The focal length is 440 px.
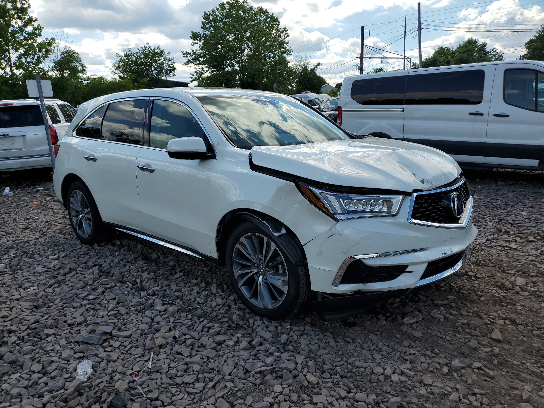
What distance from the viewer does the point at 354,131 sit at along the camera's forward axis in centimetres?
963

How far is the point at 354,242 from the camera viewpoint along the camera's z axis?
9.09 feet

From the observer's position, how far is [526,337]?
10.1 ft

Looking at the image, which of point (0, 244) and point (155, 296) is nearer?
point (155, 296)

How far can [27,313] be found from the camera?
368 cm

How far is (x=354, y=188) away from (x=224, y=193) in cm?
103

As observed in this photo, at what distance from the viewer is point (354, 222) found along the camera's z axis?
2.79 metres

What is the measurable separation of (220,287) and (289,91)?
55286 millimetres

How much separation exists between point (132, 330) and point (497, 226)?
14.8 ft

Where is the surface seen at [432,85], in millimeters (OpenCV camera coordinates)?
(3134, -2314, 8555)

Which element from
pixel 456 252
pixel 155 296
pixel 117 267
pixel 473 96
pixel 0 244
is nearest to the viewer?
pixel 456 252

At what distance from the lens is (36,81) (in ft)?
30.3

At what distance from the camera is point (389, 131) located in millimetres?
9180

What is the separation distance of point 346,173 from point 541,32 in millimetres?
72187

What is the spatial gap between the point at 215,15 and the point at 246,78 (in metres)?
8.98

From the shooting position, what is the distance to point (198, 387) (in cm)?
268

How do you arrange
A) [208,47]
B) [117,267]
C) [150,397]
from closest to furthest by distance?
[150,397]
[117,267]
[208,47]

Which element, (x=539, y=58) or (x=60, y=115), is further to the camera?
(x=539, y=58)

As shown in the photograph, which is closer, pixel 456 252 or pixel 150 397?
pixel 150 397

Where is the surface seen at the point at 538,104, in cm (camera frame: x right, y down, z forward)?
(449, -168, 741)

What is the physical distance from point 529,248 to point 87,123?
5133 millimetres

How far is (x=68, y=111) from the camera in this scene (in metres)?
11.2

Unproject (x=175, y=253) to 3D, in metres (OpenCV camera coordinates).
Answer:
(-1.10, 0.56, 4.98)
